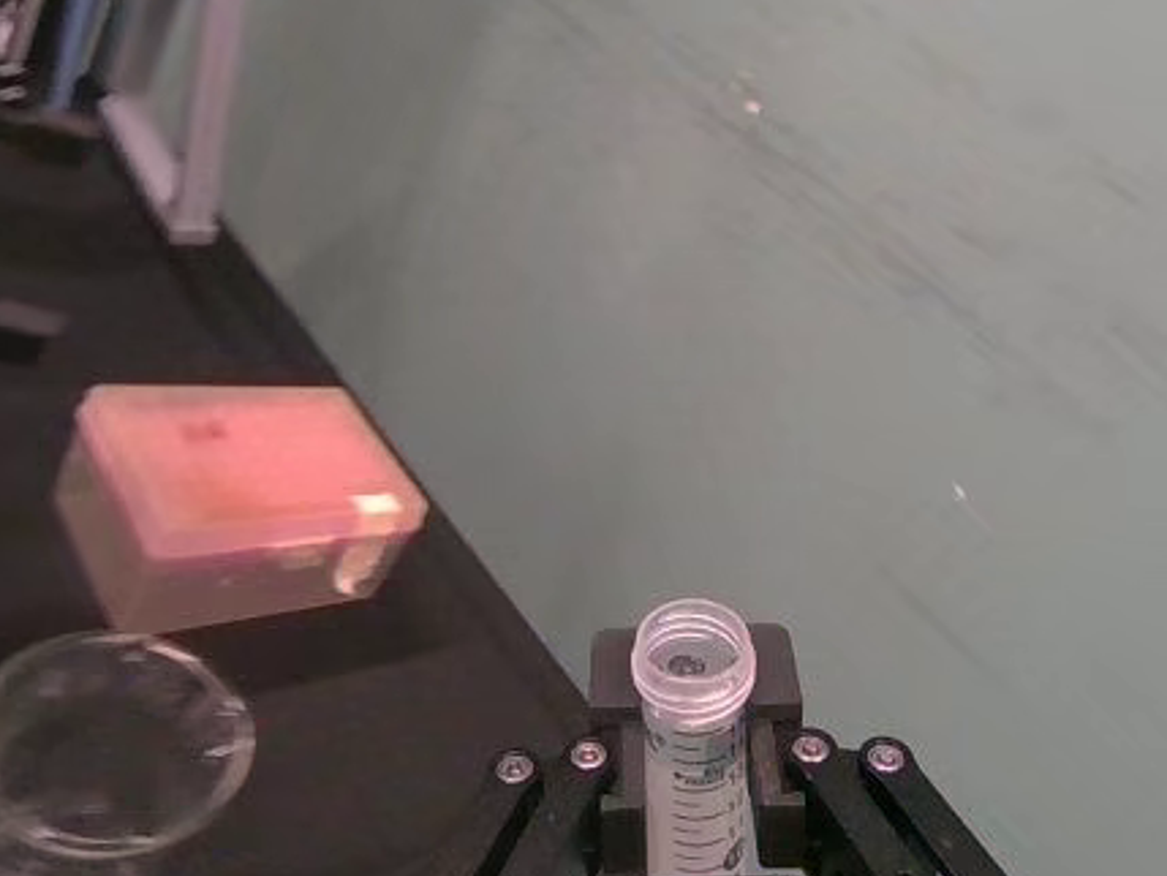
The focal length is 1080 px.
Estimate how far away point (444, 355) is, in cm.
106.0
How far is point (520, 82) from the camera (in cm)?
100.7
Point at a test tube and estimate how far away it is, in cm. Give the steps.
Location: (692, 662)
Edge pixels: (646, 738), (743, 738)
Span in pixels = 743 - 646 = 97 px
Actual span ~ 1.3 cm
Distance from the camera = focal length * actual span / span in pixels = 1080 * 1.3 / 97 = 14.5 cm
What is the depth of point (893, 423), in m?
0.764
